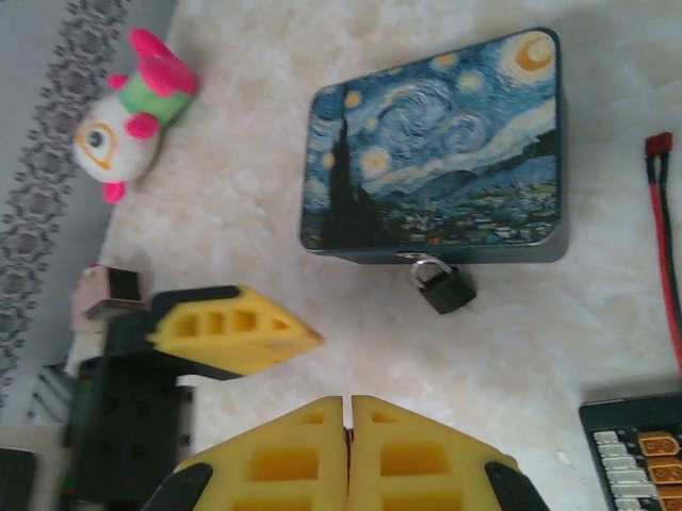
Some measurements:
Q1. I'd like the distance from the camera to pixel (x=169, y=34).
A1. Relative to the camera, pixel (x=169, y=34) sits at a depth of 60.1 centimetres.

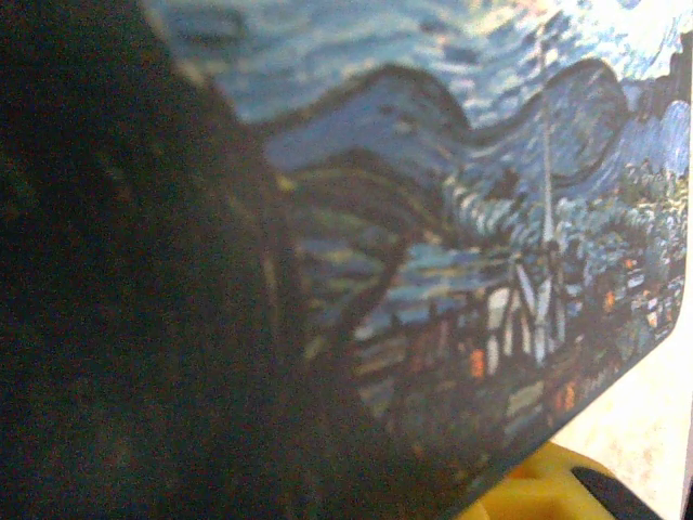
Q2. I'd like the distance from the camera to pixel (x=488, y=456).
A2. Relative to the camera, pixel (x=488, y=456) sits at a depth of 5.9 centimetres.

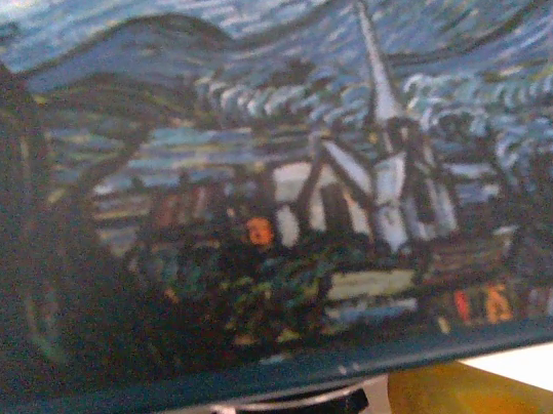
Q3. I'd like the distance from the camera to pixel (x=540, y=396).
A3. Relative to the camera, pixel (x=540, y=396) sits at a depth of 6.8 centimetres.

